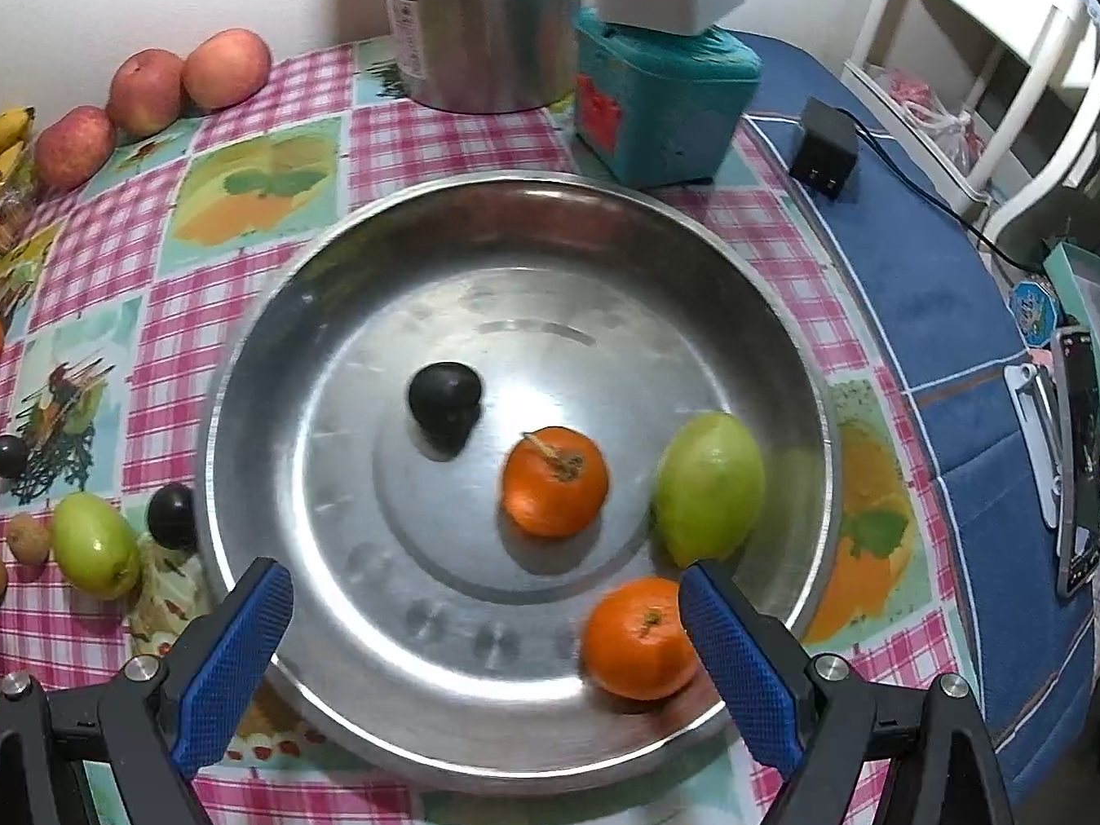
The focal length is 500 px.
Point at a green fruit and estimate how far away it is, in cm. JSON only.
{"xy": [709, 489], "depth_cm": 14.6}
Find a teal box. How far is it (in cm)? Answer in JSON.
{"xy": [664, 102], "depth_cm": 18.2}
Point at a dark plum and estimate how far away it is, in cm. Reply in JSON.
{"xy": [444, 397], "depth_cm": 17.5}
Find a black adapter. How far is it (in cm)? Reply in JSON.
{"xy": [823, 151], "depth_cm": 21.6}
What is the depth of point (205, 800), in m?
0.138
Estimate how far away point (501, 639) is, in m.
0.164
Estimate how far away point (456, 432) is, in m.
0.183
